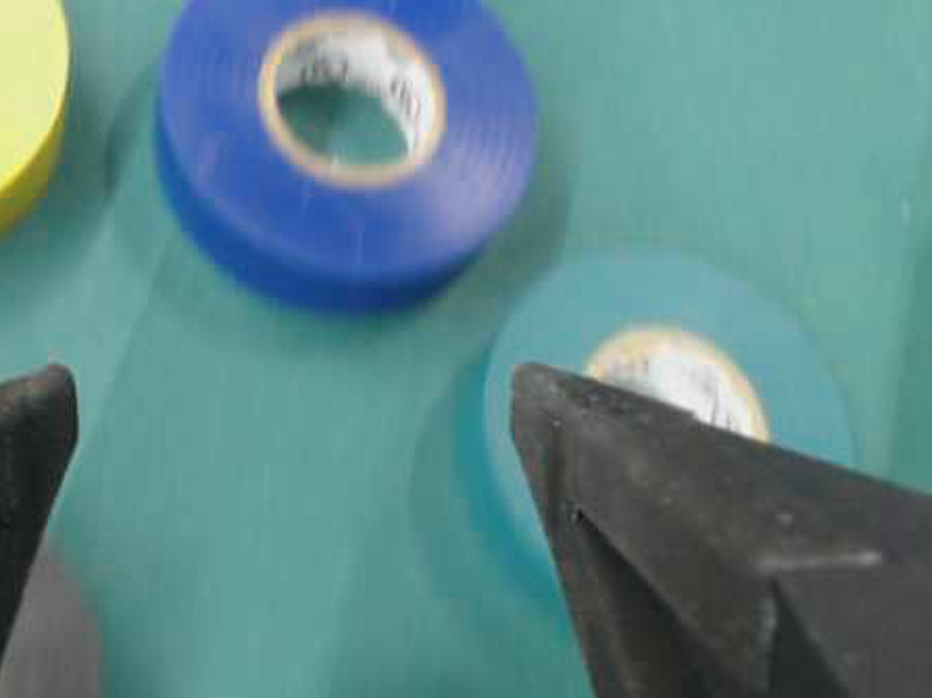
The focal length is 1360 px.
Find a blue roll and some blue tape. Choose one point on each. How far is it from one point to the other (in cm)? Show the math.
Blue roll: pixel (322, 232), depth ≈ 25.1 cm
Blue tape: pixel (586, 301), depth ≈ 25.7 cm
Offset in the image plane ≈ 5.2 cm
Depth offset = 25.7 − 25.1 = 0.6 cm
Total distance = √(offset in the image plane² + depth offset²) = √(5.2² + 0.6²) = 5.2 cm
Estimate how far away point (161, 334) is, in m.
0.257
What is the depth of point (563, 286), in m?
0.258
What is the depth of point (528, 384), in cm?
14.7
